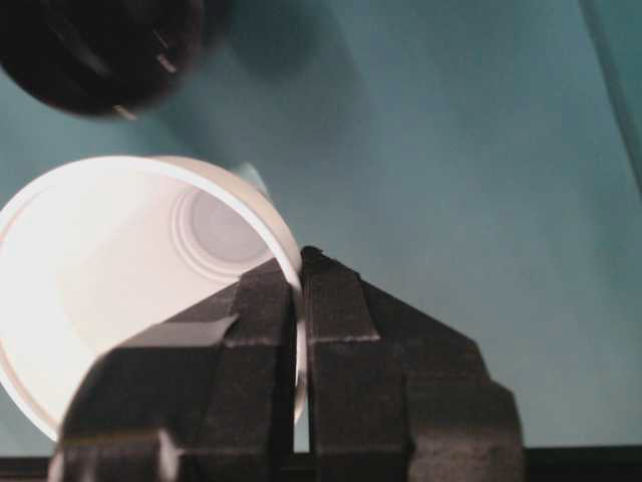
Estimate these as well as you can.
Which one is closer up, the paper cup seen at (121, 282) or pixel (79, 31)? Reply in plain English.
The paper cup seen at (121, 282) is closest.

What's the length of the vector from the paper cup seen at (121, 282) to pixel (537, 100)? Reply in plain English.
About 18.6 cm apart.

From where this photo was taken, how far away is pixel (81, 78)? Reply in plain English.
Maybe 23.2 cm.

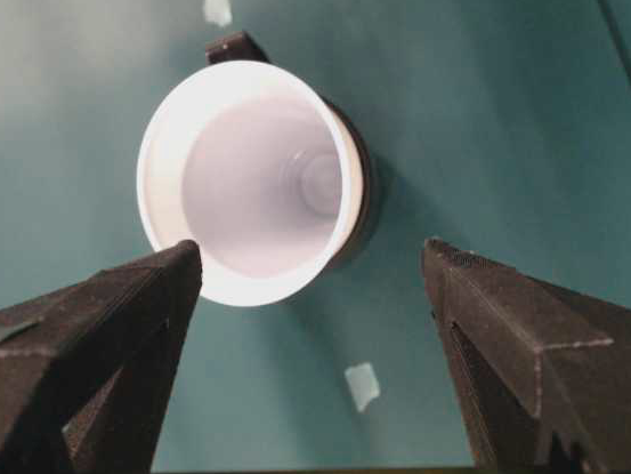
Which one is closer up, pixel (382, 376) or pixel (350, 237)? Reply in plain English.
Pixel (350, 237) is closest.

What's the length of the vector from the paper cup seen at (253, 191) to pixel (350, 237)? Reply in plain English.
About 5.6 cm apart.

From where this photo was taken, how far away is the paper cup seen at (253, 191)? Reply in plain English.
Maybe 30.6 cm.

